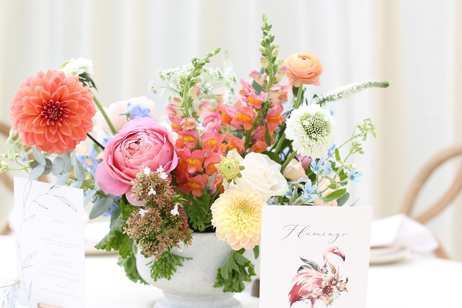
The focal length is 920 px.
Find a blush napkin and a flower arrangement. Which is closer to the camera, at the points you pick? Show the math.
Blush napkin: at (402, 234), depth ≈ 166.9 cm
Flower arrangement: at (188, 152), depth ≈ 108.3 cm
Compare the depths: 108.3 < 166.9
Closer to the camera: flower arrangement
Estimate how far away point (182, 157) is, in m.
1.087
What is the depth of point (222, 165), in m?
1.060
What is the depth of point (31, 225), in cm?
117.5
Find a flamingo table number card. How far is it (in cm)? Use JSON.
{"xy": [313, 275], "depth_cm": 105.3}
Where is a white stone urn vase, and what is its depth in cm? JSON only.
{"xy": [195, 280], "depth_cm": 115.6}
